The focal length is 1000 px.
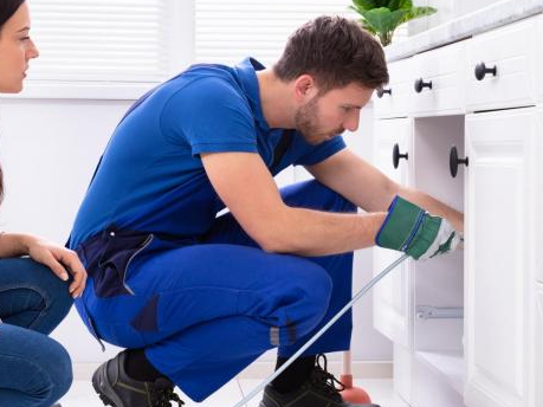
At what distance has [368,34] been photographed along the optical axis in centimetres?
212

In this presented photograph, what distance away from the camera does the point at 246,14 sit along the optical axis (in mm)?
3159

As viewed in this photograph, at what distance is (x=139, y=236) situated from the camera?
2.13 m

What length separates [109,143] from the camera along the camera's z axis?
2.24 m

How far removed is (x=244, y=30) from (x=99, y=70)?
0.47 metres

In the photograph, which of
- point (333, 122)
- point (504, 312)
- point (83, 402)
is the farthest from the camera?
point (83, 402)

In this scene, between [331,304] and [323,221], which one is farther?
[331,304]

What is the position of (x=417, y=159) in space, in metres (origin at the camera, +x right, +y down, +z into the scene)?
(0.34, -0.10, 2.33)

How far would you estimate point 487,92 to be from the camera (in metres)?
1.83

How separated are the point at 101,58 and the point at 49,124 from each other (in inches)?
11.1

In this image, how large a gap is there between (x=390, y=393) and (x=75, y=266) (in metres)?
1.23

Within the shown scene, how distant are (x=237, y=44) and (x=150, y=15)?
286 millimetres

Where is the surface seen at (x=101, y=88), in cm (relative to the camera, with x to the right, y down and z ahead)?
(-51, -35, 299)

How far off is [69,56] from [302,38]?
3.98 ft

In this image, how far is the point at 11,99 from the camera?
9.80 ft

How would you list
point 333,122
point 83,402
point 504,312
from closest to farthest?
point 504,312 < point 333,122 < point 83,402

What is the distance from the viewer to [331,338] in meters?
2.36

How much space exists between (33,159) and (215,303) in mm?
1177

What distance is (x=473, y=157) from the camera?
6.32 feet

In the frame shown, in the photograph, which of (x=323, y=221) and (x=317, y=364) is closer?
(x=323, y=221)

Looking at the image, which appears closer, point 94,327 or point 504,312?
point 504,312

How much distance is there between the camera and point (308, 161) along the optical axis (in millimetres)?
2364

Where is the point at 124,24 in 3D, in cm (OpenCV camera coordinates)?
(-46, -56, 312)
